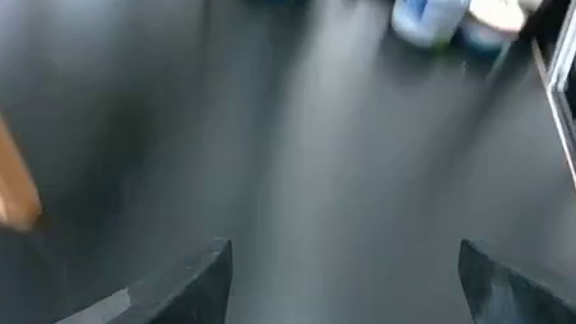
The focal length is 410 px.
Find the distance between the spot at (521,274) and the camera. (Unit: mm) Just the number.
77
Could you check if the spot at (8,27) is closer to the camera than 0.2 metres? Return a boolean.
False
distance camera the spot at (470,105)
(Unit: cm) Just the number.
46.4
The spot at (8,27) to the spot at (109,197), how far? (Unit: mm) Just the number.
214
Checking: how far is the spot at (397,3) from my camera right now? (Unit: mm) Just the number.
517
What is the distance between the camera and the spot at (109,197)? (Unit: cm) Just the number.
30.9
